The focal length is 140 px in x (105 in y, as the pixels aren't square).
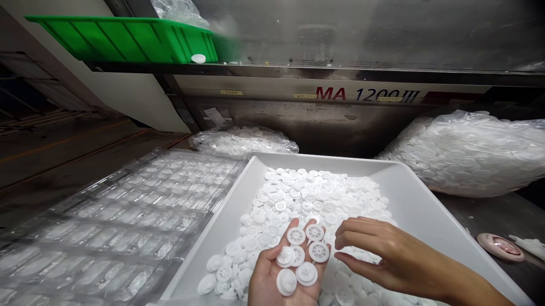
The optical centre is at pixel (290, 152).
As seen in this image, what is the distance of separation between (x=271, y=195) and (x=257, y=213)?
66 mm

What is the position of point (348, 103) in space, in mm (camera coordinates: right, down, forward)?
(199, -223, 468)

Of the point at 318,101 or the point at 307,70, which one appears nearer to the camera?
the point at 318,101

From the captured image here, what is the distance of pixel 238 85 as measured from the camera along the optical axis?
44.2 cm

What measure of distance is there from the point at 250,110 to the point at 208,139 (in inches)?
7.83

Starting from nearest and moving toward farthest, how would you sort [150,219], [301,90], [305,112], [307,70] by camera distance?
[150,219]
[301,90]
[305,112]
[307,70]

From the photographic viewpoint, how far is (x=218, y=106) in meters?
0.500

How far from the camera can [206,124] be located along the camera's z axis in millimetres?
563

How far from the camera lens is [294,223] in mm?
228

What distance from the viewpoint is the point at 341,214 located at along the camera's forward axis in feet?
1.055

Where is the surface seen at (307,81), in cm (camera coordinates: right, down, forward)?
(5.6, -30.1, 43.8)

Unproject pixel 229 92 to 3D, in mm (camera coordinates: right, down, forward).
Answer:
(-200, -266, 454)

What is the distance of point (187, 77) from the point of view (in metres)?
0.457

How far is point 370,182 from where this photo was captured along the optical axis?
43.9 centimetres

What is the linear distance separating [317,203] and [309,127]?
0.375 m

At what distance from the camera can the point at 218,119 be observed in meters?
0.532

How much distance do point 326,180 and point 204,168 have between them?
38.4 cm

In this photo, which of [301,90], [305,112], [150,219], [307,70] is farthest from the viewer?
[307,70]

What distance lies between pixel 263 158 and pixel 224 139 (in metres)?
0.153

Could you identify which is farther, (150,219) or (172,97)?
(172,97)

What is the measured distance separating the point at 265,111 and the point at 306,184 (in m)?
0.366

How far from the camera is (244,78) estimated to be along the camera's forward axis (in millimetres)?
435

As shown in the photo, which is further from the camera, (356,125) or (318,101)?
(356,125)
